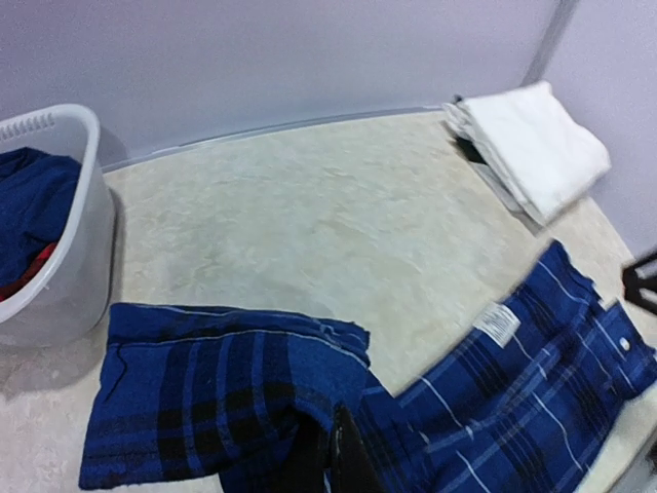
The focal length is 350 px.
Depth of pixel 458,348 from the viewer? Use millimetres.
356mm
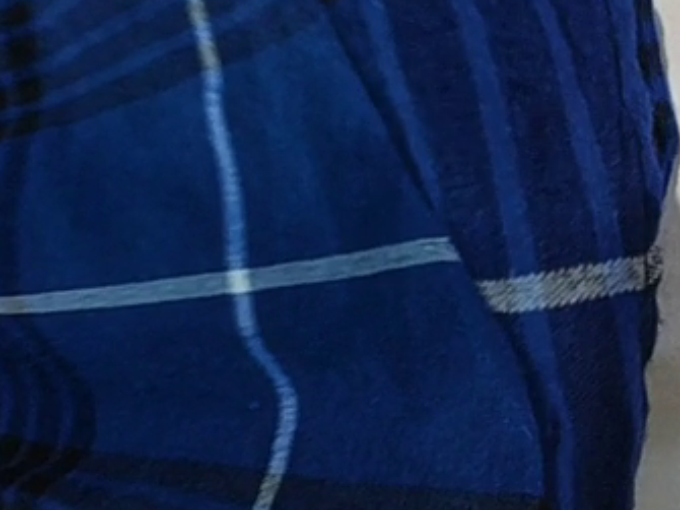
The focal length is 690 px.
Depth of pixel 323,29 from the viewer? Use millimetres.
108mm
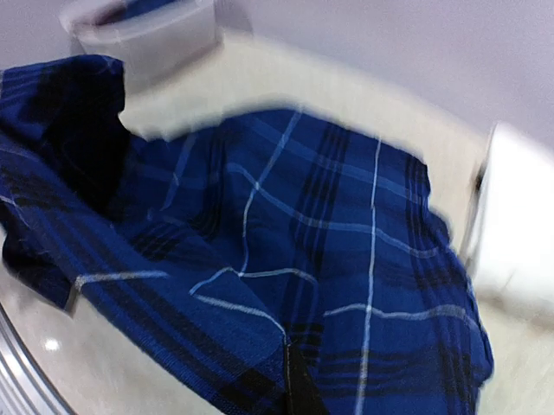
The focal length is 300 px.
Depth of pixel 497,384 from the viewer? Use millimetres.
254mm
